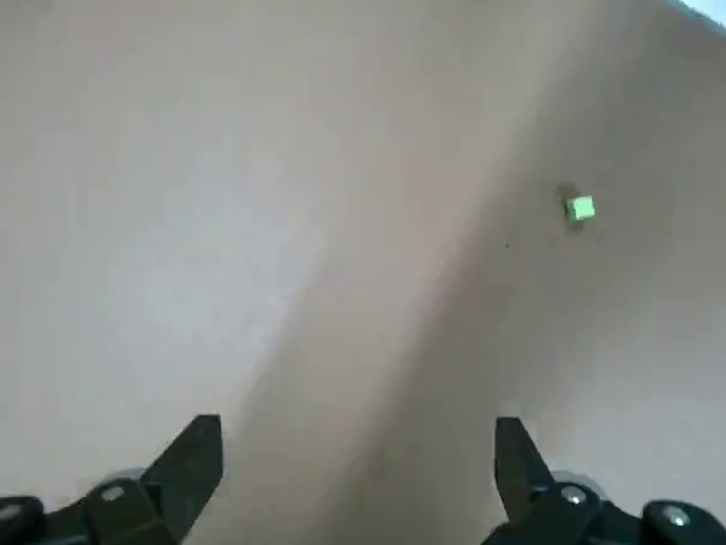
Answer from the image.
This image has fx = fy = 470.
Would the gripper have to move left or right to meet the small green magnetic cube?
right
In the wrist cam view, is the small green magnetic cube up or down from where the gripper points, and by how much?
up 0.078 metres
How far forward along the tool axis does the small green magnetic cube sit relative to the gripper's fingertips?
0.369 metres
